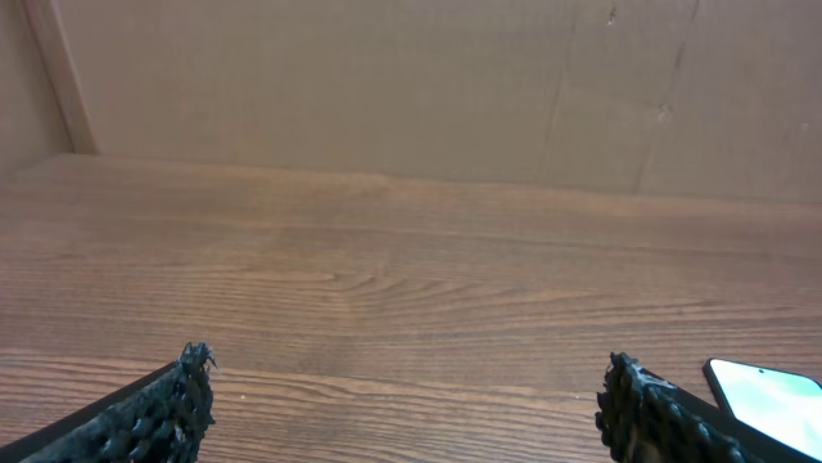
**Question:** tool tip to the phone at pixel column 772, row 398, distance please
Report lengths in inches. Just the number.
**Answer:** 13.2

